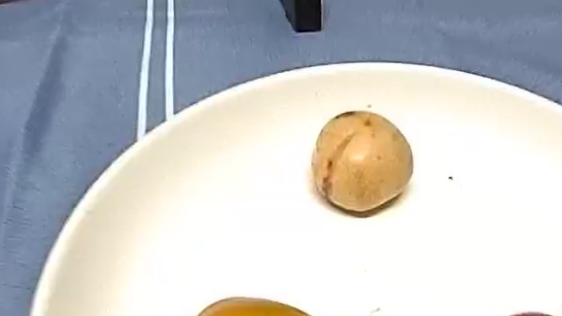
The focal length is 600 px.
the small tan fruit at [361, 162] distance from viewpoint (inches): 9
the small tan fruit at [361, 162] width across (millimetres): 38
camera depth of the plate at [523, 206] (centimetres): 24
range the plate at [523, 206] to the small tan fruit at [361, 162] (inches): 3
